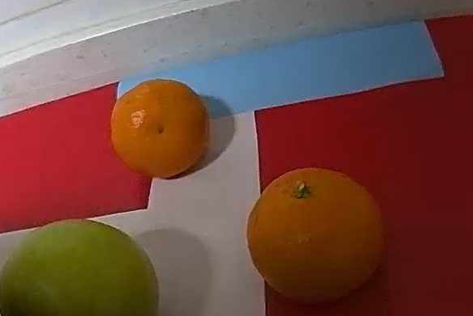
**which way does the green apple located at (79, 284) need to move to get to the small orange located at (317, 222)? left or right?**
right

**Is the small orange located at (317, 222) narrow enough to go between the gripper's fingers at their full opening of 90 millimeters?**
yes

**To get the small orange located at (317, 222) to the green apple, which way does it have to go in the frame: down or up?**
down

